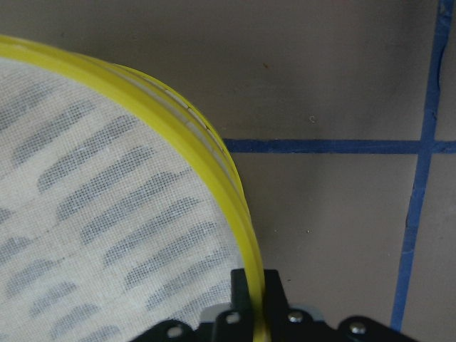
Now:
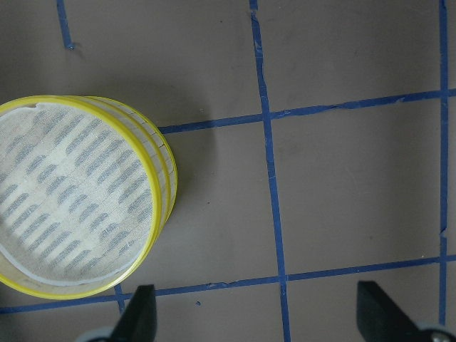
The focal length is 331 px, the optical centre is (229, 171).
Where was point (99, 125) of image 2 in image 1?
[128, 133]
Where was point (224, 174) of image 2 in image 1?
[328, 236]
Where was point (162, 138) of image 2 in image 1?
[231, 161]
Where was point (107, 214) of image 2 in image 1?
[118, 329]
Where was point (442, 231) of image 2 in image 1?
out of view
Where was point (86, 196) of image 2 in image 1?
[75, 287]
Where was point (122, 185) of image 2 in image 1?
[162, 273]
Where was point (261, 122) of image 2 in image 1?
[414, 156]
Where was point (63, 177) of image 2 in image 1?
[24, 241]
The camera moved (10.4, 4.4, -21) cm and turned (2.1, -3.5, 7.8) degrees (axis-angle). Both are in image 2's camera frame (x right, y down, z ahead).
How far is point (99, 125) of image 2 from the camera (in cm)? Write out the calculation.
In image 1: (128, 133)
Lens distortion: small
With the camera's turn undone = (128, 133) rotated by (-2.1, 3.5, -7.8) degrees = (147, 158)
Disparity in x = 147 - 99 = 48 px
Pixels from centre = 147 - 229 = -82 px
Depth = (focal length * move right - pixels from centre * move ahead) / disparity = (331 * 10.4 - (-82) * (-21)) / 48 = (3442.4 - 1722) / 48 = 1720.4 / 48 = 35.8 cm
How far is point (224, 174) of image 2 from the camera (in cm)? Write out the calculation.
In image 1: (328, 236)
Lens distortion: small
With the camera's turn undone = (328, 236) rotated by (-2.1, 3.5, -7.8) degrees = (360, 234)
Disparity in x = 360 - 224 = 136 px
Pixels from centre = 360 - 229 = 131 px
Depth = (focal length * move right - pixels from centre * move ahead) / disparity = (331 * 10.4 - 131 * (-21)) / 136 = (3442.4 - (-2751)) / 136 = 6193.4 / 136 = 45.5 cm
